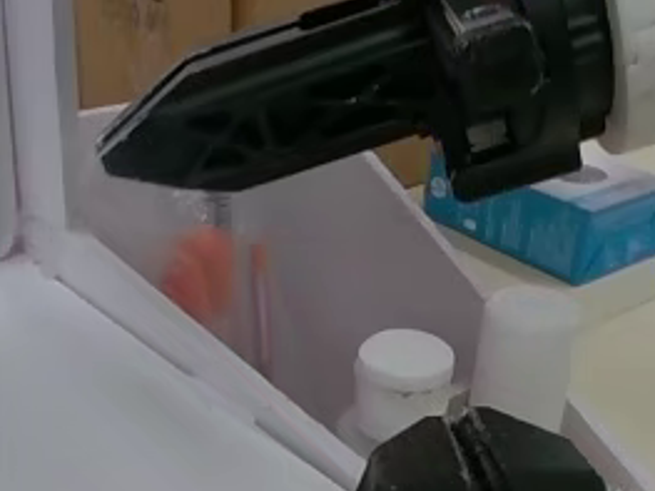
**Find the distance between the point at column 541, row 140 and the camera.**
215 millimeters

**Estimate the distance from the camera to the point at column 454, row 81.**
201 millimeters

**between the point at column 140, row 178 and the point at column 628, row 26 which is further from camera**
the point at column 140, row 178

